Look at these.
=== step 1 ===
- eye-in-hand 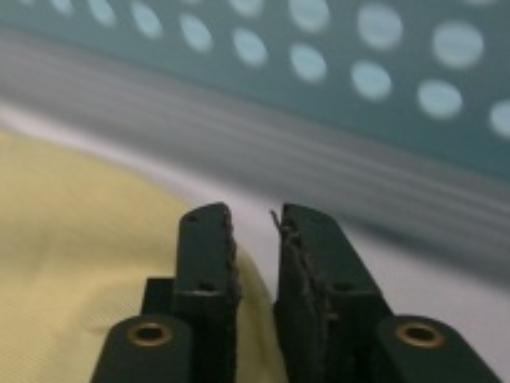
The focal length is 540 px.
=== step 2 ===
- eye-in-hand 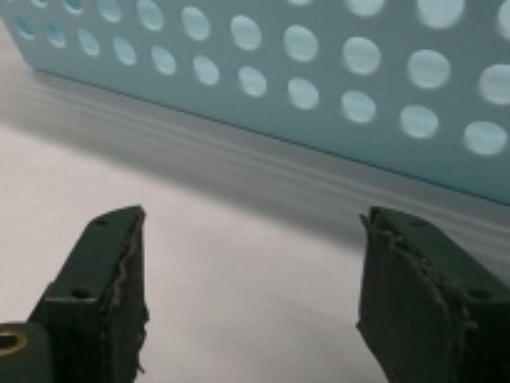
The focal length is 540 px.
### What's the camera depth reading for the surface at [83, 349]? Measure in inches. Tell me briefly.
2.7 inches or so.

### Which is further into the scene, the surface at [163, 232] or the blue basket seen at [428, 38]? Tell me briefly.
The surface at [163, 232], by depth.

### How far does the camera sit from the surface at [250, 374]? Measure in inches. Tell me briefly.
About 4.7 inches.

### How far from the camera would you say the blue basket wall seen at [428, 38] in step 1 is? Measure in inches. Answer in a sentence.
The depth is 4.2 inches.

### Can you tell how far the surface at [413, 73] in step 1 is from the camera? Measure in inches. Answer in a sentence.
The surface at [413, 73] in step 1 sits about 4.6 inches away.

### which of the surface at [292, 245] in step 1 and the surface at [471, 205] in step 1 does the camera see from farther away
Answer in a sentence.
The surface at [471, 205] in step 1, it's more distant.

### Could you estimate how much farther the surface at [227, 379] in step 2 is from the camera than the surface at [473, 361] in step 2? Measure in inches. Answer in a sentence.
The surface at [227, 379] in step 2 is 1.9 inches farther back.

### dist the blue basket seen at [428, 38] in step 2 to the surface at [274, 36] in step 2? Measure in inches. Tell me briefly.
Somewhere around 1.4 inches.

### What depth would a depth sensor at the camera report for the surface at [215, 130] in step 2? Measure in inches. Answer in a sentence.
The surface at [215, 130] in step 2 sits about 6.7 inches away.

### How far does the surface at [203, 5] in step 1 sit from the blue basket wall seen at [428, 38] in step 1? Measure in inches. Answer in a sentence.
I get 2.0 inches.

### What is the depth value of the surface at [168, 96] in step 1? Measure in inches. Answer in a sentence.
It's 6.1 inches away.

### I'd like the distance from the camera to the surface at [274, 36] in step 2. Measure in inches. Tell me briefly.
Depth: 5.3 inches.

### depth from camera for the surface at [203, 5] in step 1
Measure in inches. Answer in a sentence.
It's 5.0 inches away.

